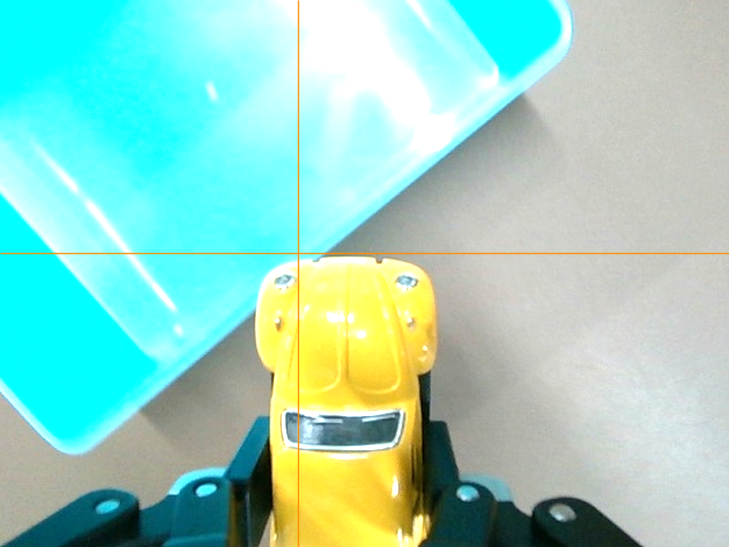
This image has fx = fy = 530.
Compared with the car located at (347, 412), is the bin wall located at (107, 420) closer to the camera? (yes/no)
no

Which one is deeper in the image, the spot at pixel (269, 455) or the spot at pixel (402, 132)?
the spot at pixel (402, 132)

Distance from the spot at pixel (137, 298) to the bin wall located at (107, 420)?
around 9.6 cm

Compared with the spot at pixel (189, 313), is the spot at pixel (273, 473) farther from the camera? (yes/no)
no

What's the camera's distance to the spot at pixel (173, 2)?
around 32.5 cm

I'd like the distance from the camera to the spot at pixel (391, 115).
around 32.7 cm

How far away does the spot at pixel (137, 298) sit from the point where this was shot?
around 36.0 cm

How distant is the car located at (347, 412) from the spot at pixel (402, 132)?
around 23.3 cm

